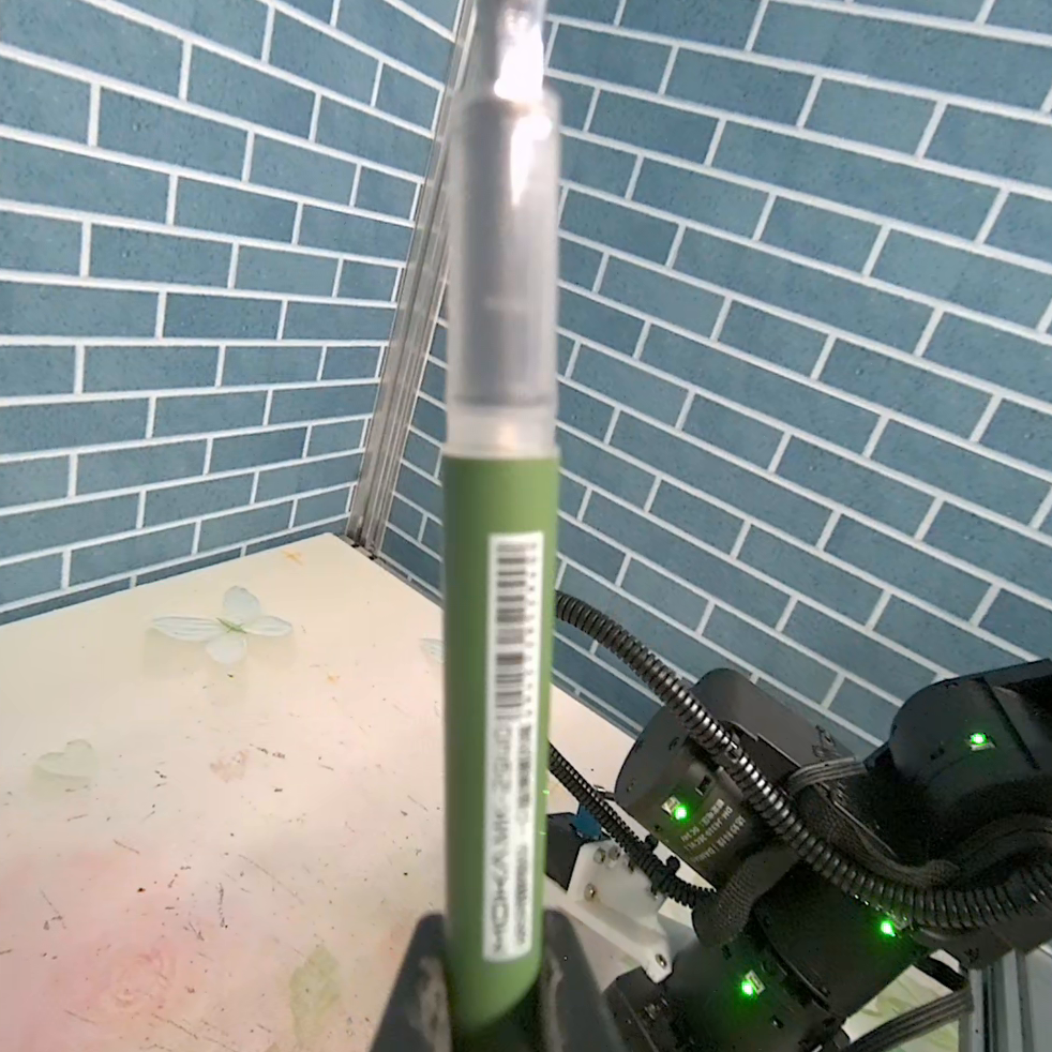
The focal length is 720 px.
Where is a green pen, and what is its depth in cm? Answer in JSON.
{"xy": [497, 299], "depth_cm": 6.6}
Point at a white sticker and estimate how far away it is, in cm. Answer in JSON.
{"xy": [511, 550], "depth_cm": 6.9}
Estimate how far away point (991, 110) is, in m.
0.52
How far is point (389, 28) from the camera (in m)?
0.63
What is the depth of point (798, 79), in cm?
57.6
